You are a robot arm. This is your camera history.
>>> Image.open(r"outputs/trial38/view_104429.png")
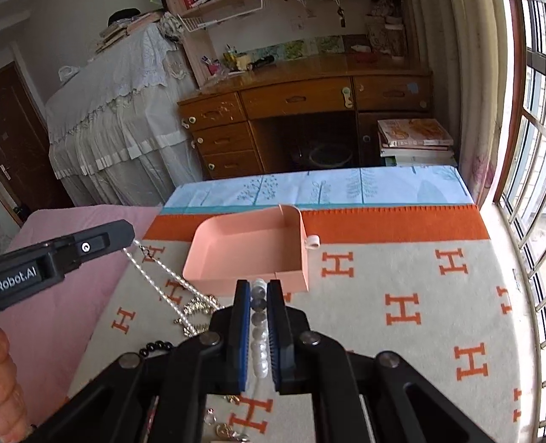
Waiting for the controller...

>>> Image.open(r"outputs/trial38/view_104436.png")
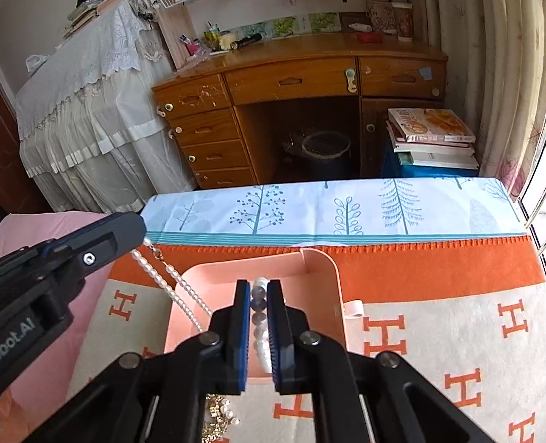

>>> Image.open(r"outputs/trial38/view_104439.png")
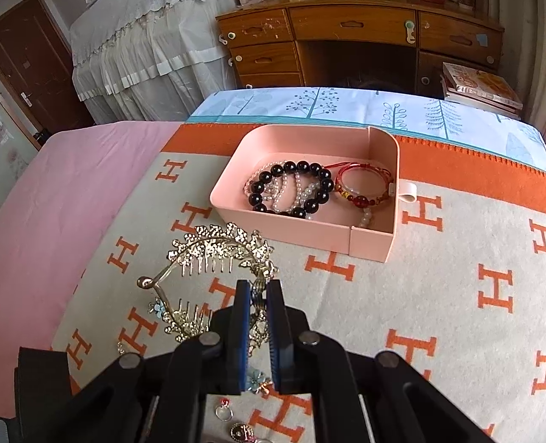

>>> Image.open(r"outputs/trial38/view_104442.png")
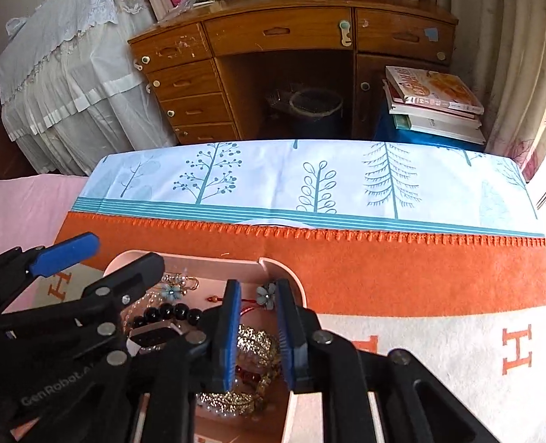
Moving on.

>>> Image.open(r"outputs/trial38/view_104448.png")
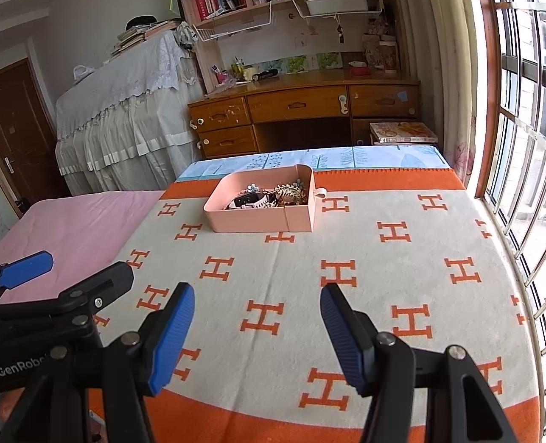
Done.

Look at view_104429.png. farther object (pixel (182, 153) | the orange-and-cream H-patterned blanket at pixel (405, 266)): Pixel (182, 153)
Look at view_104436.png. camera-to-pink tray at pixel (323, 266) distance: 10.4 inches
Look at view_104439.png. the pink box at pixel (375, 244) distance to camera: 7.8 inches
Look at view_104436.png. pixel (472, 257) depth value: 9.9 inches
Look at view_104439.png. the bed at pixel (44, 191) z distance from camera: 31.0 inches
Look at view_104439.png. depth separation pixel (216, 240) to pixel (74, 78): 50.0 inches
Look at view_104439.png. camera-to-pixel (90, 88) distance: 56.7 inches
